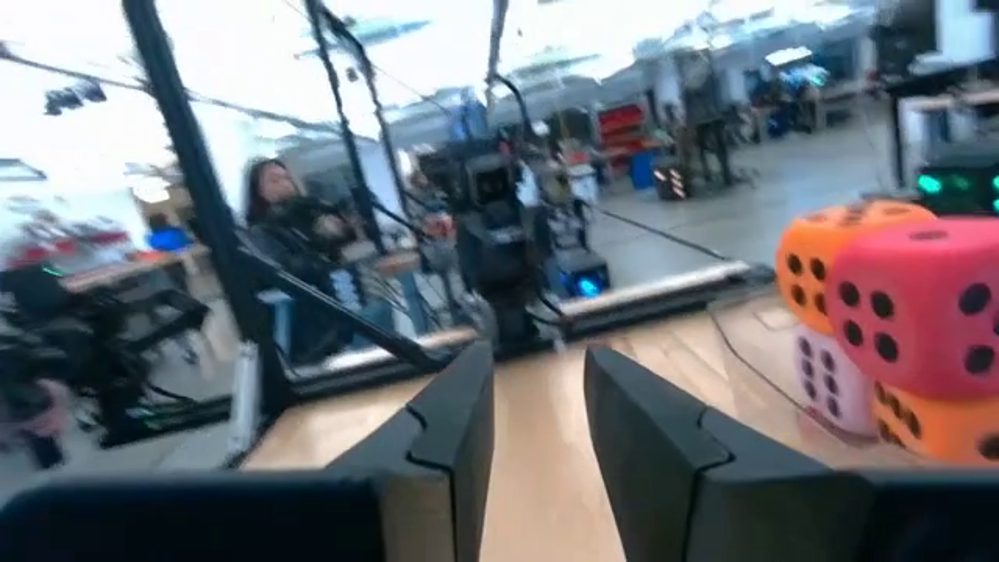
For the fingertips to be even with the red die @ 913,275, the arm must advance 154 mm.
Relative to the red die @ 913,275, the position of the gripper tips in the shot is lower.
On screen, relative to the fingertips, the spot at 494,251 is higher.
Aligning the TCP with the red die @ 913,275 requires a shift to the right.
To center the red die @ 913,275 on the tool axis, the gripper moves 209 mm to the right and 36 mm down.
